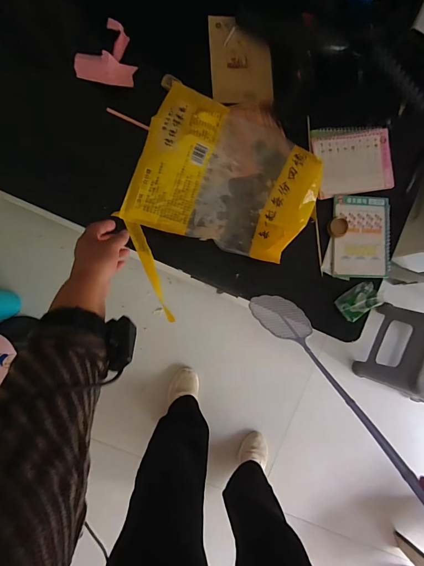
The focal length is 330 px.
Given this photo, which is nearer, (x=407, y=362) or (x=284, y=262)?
(x=284, y=262)

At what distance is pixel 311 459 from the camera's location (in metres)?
1.326

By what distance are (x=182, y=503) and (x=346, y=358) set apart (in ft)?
2.471

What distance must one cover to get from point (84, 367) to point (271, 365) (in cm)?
86.9

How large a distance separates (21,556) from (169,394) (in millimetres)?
925

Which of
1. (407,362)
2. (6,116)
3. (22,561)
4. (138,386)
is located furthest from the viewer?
(138,386)

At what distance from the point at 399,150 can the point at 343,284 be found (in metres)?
0.324

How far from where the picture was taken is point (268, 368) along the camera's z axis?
1.123m

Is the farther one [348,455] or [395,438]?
[395,438]

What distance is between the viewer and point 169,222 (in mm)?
627

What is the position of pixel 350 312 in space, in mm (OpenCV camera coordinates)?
(287, 62, 677)

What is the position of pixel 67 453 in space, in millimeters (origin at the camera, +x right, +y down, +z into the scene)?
(-125, 147, 281)

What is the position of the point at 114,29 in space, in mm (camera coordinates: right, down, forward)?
(-188, -491, 631)

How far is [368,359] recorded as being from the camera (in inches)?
43.23

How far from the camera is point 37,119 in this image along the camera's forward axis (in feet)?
2.218

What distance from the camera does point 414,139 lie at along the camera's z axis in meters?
0.716

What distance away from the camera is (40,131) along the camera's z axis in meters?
0.683

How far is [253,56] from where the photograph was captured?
677mm

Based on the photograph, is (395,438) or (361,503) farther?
(395,438)

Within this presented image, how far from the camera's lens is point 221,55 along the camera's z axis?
2.219 feet

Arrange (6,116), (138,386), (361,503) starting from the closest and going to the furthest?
(6,116) < (138,386) < (361,503)

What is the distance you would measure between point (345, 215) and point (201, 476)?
2.227 ft

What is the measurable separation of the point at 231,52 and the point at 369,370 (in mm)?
998
